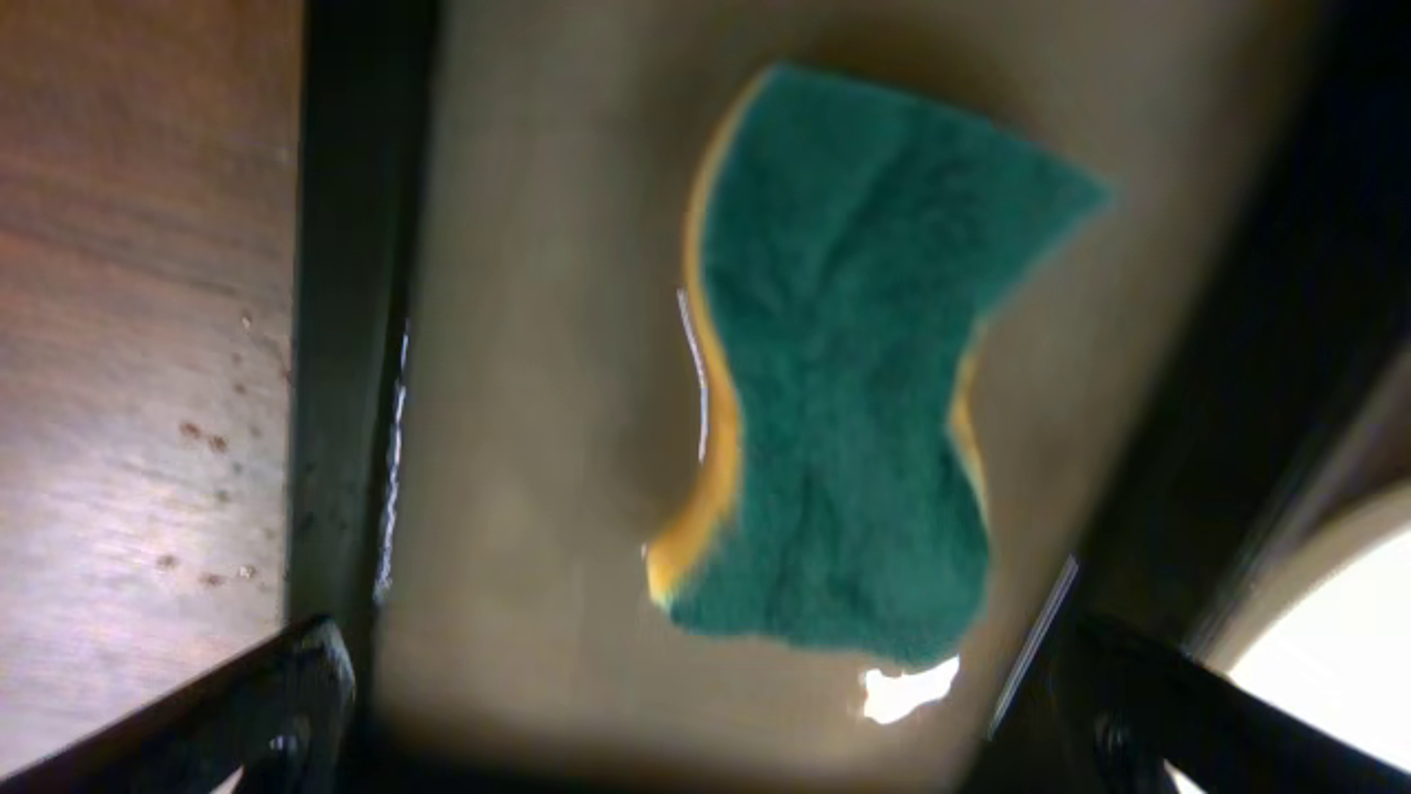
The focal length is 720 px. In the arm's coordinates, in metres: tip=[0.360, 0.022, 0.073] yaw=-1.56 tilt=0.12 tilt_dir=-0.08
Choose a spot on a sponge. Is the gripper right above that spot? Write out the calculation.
Sponge: pixel (878, 210)
Spot straight below the gripper: (701, 464)
Offset right in the picture ≈ 0.032 m
Offset up in the picture ≈ 0.053 m
Picture right, in the arm's axes = (cos(yaw), sin(yaw)) = (cos(-1.56), sin(-1.56)) = (0.011, -1.000)
Picture up, in the arm's axes = (-sin(yaw), cos(yaw)) = (1.000, 0.011)
Move = offset right · picture right + offset up · picture up = 0.032 · (0.011, -1.000) + 0.053 · (1.000, 0.011) = (0.053, -0.031) m
Target = tip + move = (0.360, 0.022) + (0.053, -0.031) = (0.413, -0.009) m
Distance to move = √(0.053² + (-0.031)²) = 0.061 m
Lined up (within 0.02 m)? 0.061 ≥ 0.02, so no
